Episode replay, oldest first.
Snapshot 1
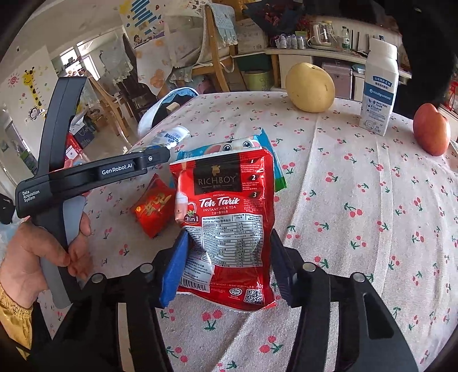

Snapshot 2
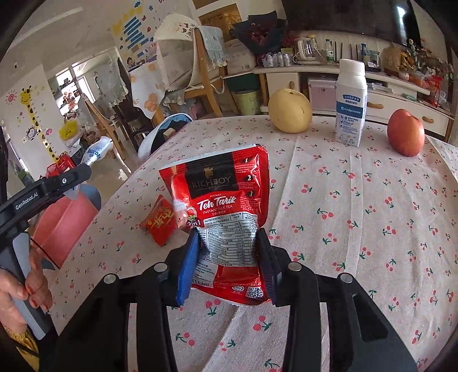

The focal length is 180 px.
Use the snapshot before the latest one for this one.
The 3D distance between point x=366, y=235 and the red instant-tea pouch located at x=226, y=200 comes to 115 millimeters.
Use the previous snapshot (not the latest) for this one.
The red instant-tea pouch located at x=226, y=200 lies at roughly 122 millimeters from the camera.
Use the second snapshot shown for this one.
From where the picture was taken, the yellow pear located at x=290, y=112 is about 255 millimeters away.
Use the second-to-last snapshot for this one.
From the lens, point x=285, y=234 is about 127 millimeters away.
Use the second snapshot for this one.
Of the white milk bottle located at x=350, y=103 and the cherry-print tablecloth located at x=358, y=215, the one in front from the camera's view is the cherry-print tablecloth.
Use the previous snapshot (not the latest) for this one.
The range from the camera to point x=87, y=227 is 129 millimeters.
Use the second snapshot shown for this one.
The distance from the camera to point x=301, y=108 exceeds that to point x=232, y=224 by 133 millimeters.
